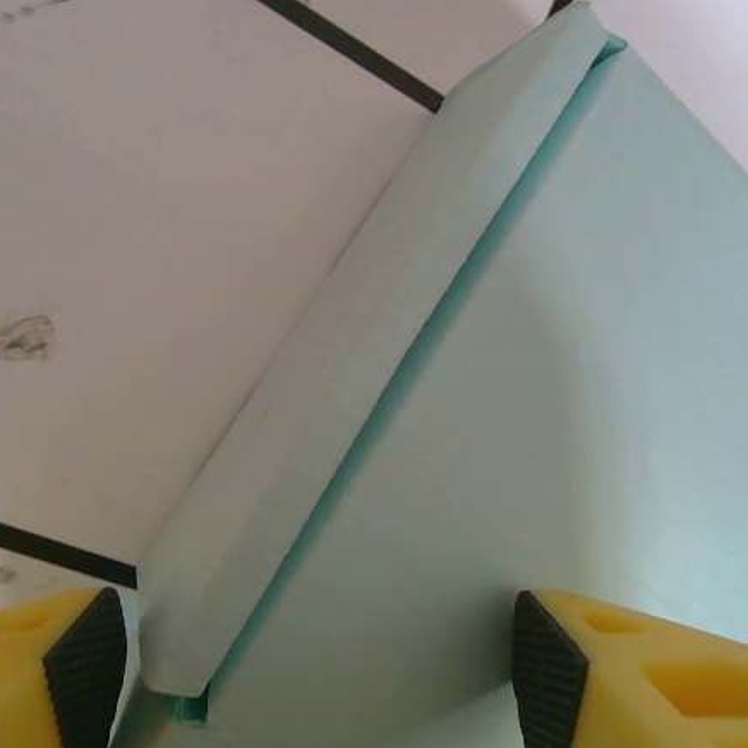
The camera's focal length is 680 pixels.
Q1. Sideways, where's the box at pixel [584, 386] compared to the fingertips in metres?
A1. Should be 0.037 m to the right.

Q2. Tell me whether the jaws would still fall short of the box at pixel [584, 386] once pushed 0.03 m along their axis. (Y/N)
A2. N

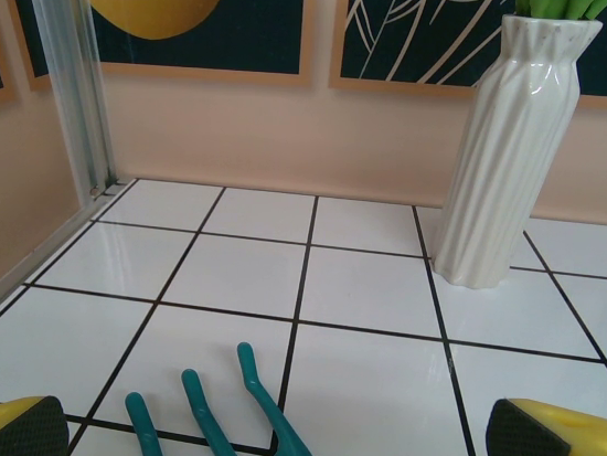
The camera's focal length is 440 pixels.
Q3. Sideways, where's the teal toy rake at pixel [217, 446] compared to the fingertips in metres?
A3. Should be 0.028 m to the left.

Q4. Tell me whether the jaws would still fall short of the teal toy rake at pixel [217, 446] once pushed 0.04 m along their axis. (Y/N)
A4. Y

